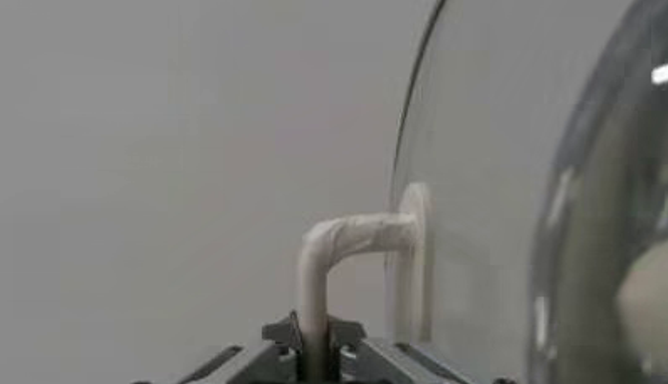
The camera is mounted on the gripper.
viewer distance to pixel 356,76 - 586 mm.
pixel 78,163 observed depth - 541 mm.
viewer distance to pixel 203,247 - 542 mm.
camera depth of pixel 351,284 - 551 mm.
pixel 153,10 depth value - 574 mm.
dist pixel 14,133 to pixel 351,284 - 378 mm.
